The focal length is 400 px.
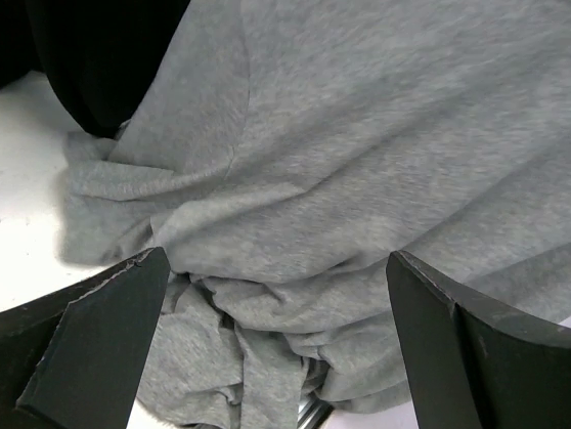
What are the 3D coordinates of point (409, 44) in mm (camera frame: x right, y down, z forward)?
(72, -99, 231)

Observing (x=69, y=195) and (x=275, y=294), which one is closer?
(x=275, y=294)

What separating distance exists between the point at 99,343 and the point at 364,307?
238mm

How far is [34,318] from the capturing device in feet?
0.273

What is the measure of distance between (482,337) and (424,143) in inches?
8.08

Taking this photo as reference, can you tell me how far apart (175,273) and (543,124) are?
0.963ft

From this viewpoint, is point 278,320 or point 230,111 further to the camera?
point 278,320

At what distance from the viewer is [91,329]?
0.096m

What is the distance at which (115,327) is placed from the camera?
0.109m

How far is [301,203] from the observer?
0.295m

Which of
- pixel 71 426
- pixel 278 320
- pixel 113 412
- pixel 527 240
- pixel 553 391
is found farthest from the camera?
pixel 278 320

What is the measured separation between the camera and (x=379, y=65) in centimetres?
23.9

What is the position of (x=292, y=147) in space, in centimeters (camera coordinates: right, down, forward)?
(0.5, -4.6, 27.6)

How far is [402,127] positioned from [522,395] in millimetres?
217

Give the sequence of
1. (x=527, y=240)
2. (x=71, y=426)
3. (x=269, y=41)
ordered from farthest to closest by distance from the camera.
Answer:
(x=527, y=240), (x=269, y=41), (x=71, y=426)

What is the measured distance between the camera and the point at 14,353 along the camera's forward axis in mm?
70

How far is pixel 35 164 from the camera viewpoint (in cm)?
35.4

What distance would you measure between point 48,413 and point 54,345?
0.042 feet

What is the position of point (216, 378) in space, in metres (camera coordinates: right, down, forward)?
(-0.054, 0.127, 0.312)

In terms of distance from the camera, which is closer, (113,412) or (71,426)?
(71,426)

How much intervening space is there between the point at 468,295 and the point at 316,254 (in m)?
0.206

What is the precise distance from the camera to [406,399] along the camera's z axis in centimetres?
40.1

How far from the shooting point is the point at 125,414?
116mm
